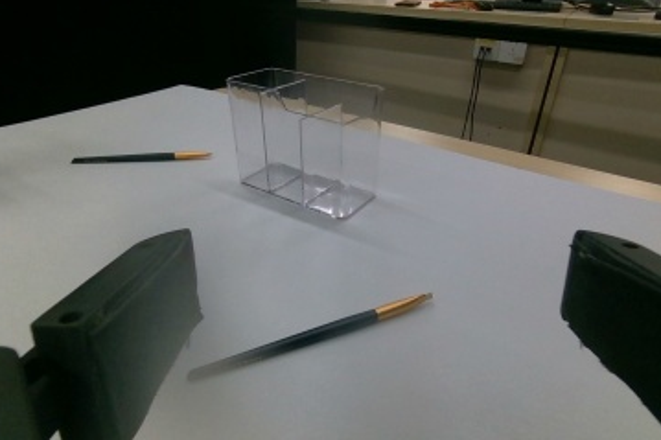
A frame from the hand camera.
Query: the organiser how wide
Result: 13.1 cm
